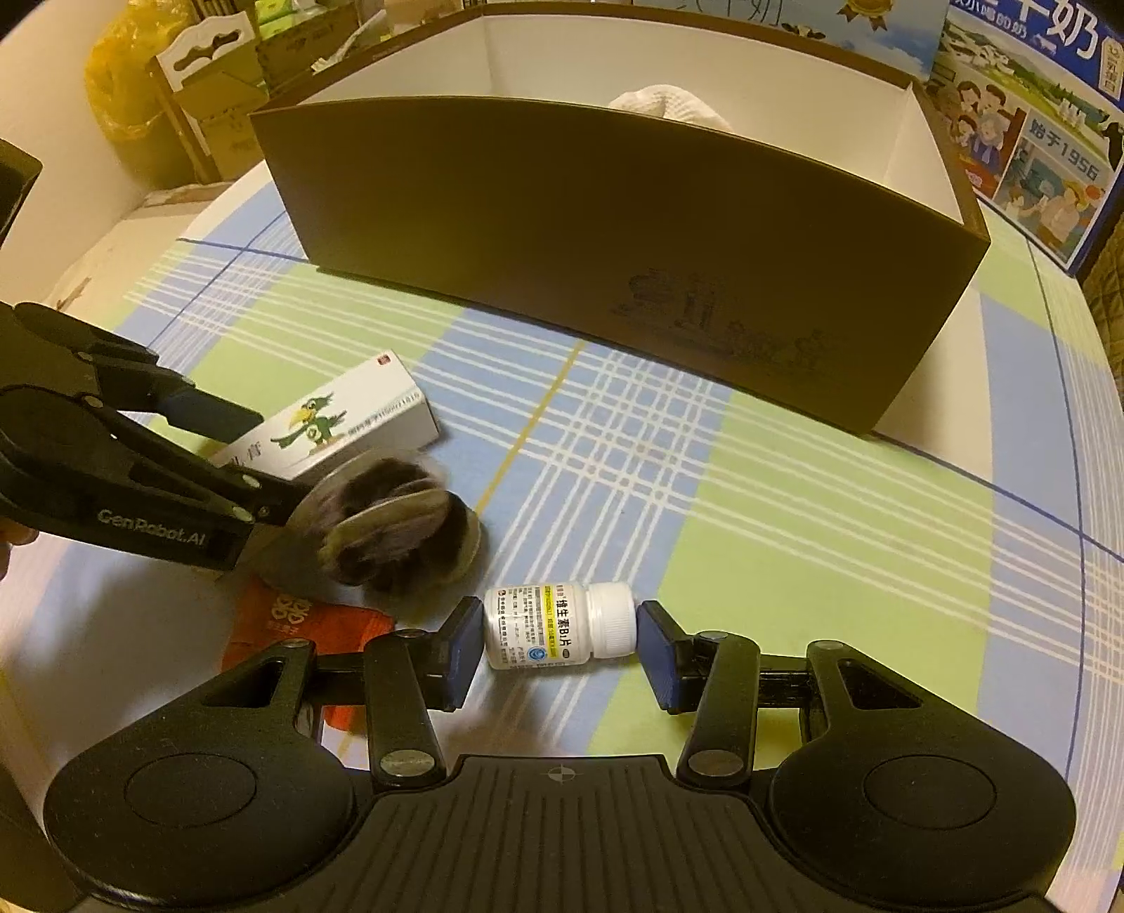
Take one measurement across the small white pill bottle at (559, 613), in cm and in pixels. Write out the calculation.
Physical span ~ 2.4 cm
Opposite edges: (558, 583), (562, 665)
Span in the image = sqrt((562 - 558)**2 + (665 - 583)**2) = 82 px
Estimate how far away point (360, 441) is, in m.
0.197
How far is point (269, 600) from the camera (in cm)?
16.8
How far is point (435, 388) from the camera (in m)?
0.242
